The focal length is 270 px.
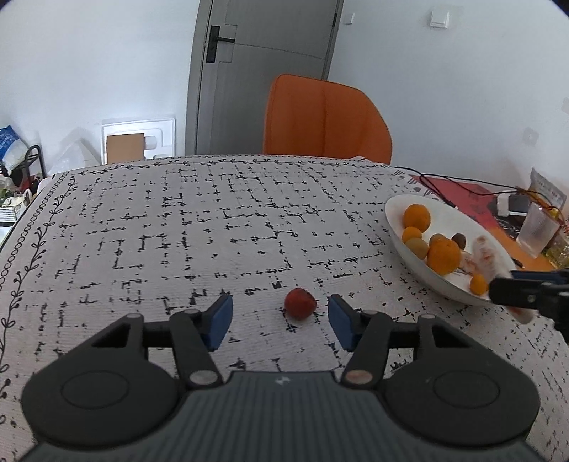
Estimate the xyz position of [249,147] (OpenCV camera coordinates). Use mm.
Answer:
(-217, -590, 1666)

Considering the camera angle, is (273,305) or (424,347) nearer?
(424,347)

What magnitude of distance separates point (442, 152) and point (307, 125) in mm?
611

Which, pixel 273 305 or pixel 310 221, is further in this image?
pixel 310 221

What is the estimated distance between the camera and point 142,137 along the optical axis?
1315 mm

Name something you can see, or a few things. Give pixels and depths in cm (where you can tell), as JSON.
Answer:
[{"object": "glass", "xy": [537, 229]}, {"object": "orange chair", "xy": [327, 117], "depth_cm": 75.9}, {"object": "plate", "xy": [394, 216]}, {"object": "small red fruit", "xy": [299, 303], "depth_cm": 18.9}]

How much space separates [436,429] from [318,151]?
31.29 inches

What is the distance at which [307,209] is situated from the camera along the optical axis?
0.325 metres

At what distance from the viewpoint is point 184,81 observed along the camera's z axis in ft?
4.158

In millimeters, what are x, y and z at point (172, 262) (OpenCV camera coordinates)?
(-94, 22, 214)

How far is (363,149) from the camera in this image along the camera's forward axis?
2.661 feet

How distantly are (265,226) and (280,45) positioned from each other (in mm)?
1550

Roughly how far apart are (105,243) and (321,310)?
8.29 inches

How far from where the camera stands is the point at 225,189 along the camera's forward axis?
0.334 m

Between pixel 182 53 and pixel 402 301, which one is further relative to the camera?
pixel 182 53

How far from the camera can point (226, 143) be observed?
1591mm

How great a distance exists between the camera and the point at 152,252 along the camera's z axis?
21.9 cm

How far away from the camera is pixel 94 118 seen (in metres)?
1.154
